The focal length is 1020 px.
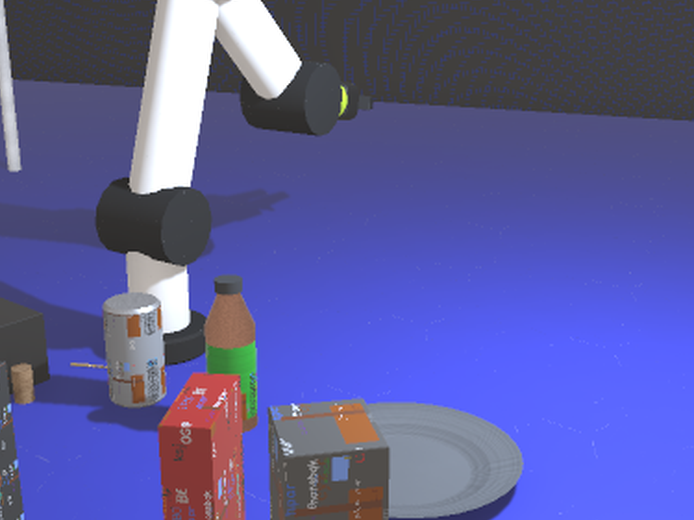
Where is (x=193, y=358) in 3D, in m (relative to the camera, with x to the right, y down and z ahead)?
(-0.198, 0.126, 1.315)

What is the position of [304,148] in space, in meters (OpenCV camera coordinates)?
(-0.108, -0.280, 2.592)

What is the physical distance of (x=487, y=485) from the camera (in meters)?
0.997

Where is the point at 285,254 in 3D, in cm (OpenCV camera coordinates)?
(-10.5, -0.9, 175.2)

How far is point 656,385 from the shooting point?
124.9 cm

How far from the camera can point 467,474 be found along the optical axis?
3.390 ft

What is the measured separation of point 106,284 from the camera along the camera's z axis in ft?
5.254

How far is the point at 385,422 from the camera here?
3.698ft

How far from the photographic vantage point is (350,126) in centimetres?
288.5

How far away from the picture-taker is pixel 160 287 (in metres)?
1.293

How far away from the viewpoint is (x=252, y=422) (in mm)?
1133

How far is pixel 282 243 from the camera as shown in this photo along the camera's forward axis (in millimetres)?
1813
